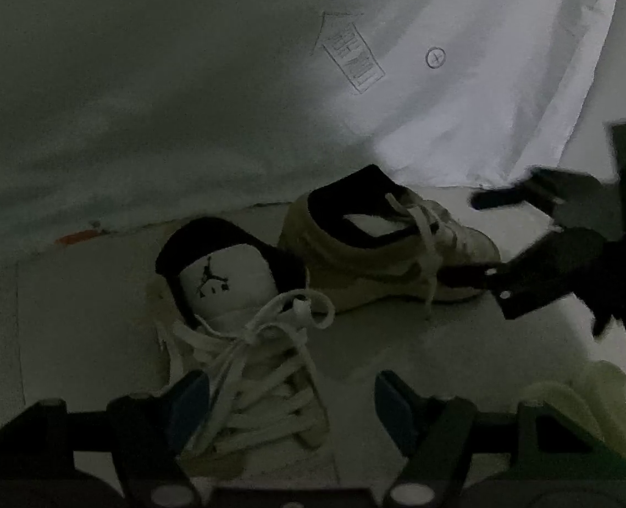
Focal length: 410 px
**Question:** How much distance separates the camera from the white bedsheet located at x=232, y=60? Give it in cm. Roughly is fine.
**Answer:** 33 cm

**Question:** How far does the spot at x=227, y=138 sit from the spot at x=109, y=281? Give it in cm. Roughly is fine.
**Answer:** 18 cm

**Question:** Range to the spot at x=293, y=74? Give it in cm. Roughly is fine.
**Answer:** 37 cm

**Question:** Camera distance of the spot at x=182, y=31? Give it in cm. Roughly is fine.
**Answer:** 29 cm

